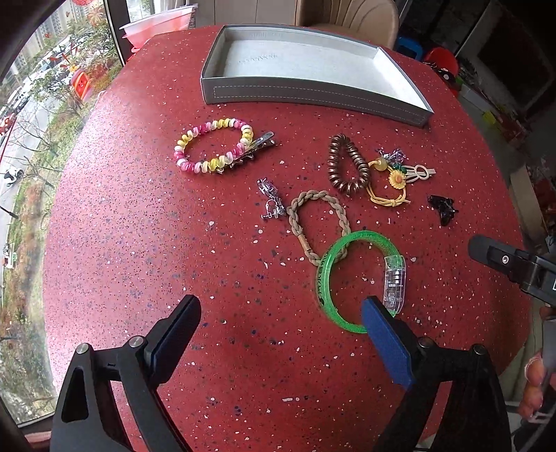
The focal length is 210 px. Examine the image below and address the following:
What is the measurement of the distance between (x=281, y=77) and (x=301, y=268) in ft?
0.584

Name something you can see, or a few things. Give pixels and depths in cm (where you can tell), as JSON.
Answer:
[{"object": "beige chair", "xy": [347, 13]}, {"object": "grey tray", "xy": [312, 93], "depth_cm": 18.7}, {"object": "brown coil tie", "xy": [347, 163]}, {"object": "green bangle", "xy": [358, 278]}, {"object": "yellow flower tie", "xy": [389, 187]}, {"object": "braided bracelet", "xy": [320, 222]}]

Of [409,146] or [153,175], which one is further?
[409,146]

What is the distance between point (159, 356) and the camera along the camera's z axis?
0.064 m

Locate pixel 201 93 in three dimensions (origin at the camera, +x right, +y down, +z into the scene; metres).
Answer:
(-0.092, -0.166, 0.194)

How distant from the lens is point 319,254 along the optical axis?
6.14 inches

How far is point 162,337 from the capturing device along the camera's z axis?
0.071 m

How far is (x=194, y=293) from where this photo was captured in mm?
137

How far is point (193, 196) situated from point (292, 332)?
0.413ft

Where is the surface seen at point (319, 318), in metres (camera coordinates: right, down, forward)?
(0.028, 0.057, 0.143)

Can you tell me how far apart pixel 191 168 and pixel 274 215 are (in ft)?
0.248

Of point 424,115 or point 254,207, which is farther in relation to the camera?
point 424,115

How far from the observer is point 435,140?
228 millimetres

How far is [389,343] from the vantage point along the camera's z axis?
0.249 ft

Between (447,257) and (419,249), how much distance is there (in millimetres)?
45

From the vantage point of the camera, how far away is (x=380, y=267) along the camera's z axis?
16.0 centimetres

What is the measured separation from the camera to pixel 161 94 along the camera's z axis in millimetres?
189

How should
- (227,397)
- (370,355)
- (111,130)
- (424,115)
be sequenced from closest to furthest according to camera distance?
(227,397) → (370,355) → (111,130) → (424,115)
